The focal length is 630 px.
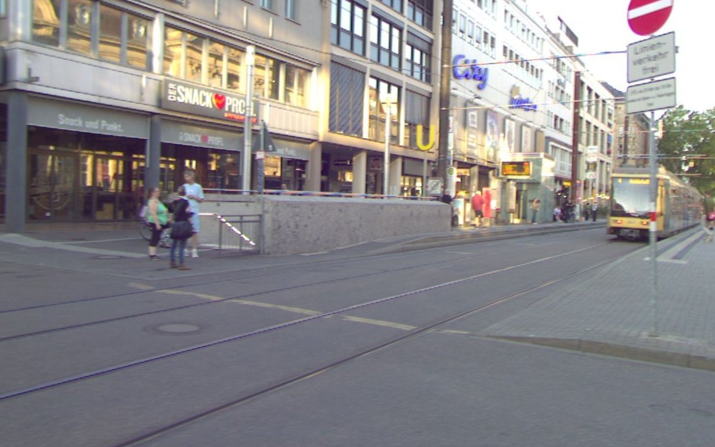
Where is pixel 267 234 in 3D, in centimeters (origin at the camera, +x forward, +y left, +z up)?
(1565, 226, -27)

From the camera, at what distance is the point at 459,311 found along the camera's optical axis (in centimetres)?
832

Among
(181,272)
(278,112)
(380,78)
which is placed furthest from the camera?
(380,78)

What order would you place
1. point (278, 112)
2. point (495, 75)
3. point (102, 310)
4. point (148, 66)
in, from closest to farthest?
point (102, 310) → point (148, 66) → point (278, 112) → point (495, 75)

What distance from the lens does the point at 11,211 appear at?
17.4m

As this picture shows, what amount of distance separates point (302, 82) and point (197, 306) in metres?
23.3

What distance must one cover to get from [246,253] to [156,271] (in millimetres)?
3593

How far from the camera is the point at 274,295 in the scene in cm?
903

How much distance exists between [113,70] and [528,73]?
164 ft

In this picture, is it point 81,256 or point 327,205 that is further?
point 327,205

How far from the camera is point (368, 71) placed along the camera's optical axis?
34686 mm

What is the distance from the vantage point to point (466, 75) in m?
47.7

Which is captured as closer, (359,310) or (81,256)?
(359,310)

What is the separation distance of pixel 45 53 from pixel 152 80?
395 centimetres

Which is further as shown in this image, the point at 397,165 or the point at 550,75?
the point at 550,75

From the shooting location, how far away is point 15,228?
17365 mm

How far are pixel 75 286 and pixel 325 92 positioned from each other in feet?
73.0

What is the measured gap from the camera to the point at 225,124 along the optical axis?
25130mm

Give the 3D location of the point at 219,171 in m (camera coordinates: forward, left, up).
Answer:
(30.35, 6.72, 2.43)

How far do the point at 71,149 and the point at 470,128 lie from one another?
104 ft

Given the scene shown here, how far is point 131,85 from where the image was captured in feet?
67.4

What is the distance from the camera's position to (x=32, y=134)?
27182 mm

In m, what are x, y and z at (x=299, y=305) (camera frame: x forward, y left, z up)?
(8.42, 0.79, -1.05)
